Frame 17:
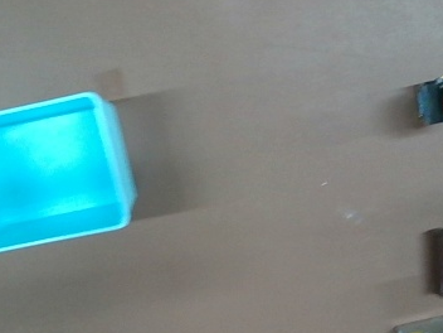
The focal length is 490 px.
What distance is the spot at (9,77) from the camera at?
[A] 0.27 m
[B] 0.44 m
B

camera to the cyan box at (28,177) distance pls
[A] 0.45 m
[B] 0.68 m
A

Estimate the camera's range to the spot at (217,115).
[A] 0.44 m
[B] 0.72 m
A

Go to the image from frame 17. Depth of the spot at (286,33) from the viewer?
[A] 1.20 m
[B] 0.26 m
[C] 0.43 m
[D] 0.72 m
C

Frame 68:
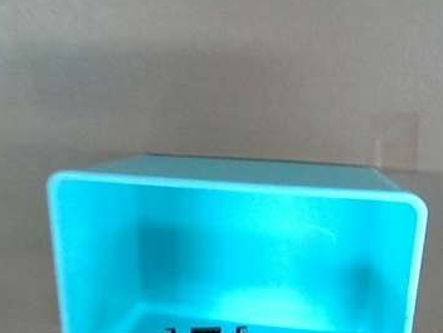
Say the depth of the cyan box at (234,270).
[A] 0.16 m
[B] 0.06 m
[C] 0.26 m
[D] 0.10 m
C

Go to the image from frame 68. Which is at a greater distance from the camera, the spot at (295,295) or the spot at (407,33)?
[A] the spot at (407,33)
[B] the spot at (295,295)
B

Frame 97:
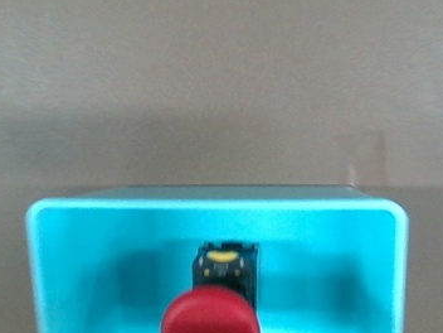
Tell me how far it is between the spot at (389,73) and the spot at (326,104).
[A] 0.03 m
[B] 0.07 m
A

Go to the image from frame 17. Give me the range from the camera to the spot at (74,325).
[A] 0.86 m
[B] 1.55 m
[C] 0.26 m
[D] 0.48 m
D

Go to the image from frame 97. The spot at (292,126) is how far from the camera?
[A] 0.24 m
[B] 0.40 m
A

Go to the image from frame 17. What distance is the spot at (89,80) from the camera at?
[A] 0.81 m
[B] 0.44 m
B

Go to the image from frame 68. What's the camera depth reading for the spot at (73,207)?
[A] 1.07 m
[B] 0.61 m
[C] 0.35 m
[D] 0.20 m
D

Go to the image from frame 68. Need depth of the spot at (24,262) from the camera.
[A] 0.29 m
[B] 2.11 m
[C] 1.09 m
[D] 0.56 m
A

